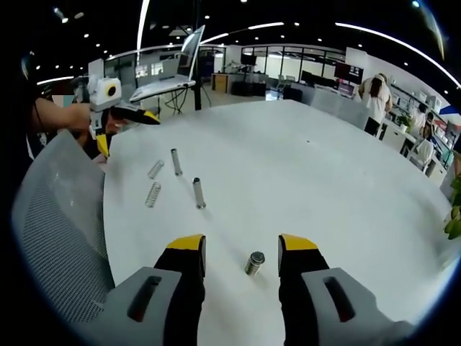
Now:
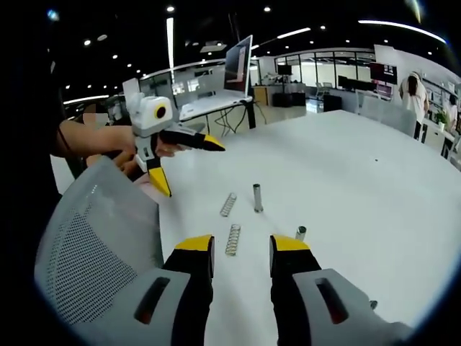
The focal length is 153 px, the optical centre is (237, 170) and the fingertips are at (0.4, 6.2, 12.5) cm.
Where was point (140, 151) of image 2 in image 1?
[92, 122]
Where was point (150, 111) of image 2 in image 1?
[104, 90]
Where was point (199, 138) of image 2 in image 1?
[140, 113]
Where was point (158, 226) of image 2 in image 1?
[102, 191]
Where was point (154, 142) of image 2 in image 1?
[105, 117]
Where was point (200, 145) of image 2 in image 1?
[141, 120]
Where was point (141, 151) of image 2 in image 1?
[93, 122]
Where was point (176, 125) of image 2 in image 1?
[124, 103]
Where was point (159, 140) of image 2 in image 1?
[110, 116]
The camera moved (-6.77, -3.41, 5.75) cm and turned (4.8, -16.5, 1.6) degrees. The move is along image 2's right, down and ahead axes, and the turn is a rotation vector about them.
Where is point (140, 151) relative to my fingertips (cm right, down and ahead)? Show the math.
Same point in image 1: (92, 122)
Lens distortion: too large to triangulate
Depth: about 21.7 cm
Right of the camera: about -16.3 cm
Down from the camera: about -3.2 cm
From the fingertips = (right, down, depth) - fingertips = (-16.3, -3.2, 21.7) - (0.4, 6.2, 12.5) = (-16.7, -9.4, 9.2) cm
Between the fingers? no
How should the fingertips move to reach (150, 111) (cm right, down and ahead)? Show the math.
Same point in image 1: (104, 90)
Lens distortion: too large to triangulate
Depth: about 21.2 cm
Right of the camera: about -14.4 cm
Down from the camera: about -9.8 cm
From the fingertips = (right, down, depth) - fingertips = (-14.4, -9.8, 21.2) - (0.4, 6.2, 12.5) = (-14.8, -16.0, 8.7) cm
Between the fingers? no
